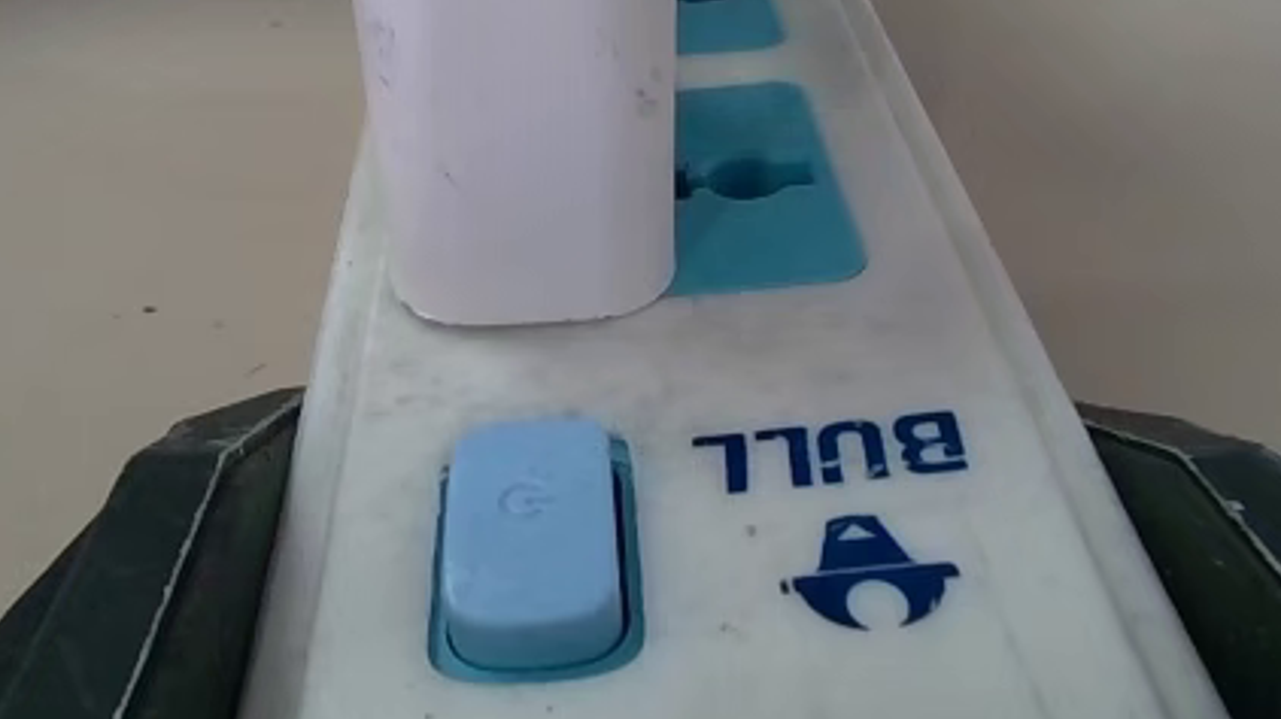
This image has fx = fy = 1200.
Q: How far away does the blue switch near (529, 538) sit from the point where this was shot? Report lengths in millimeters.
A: About 72 millimeters
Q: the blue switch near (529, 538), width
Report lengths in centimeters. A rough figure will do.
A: About 1 centimeter
